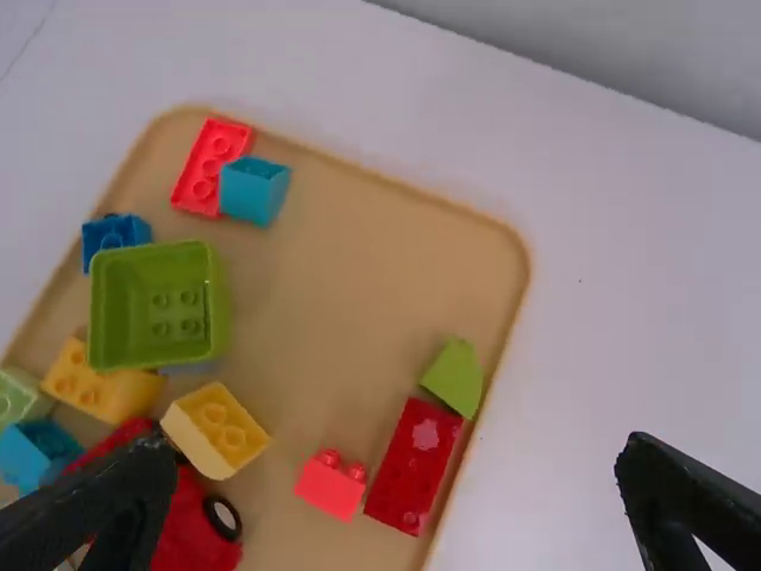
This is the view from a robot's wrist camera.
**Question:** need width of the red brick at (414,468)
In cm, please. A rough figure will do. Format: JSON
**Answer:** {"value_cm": 3}

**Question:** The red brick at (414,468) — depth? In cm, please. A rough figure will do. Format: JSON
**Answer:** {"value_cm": 24}

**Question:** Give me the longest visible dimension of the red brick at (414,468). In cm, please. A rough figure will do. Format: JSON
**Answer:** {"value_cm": 7}

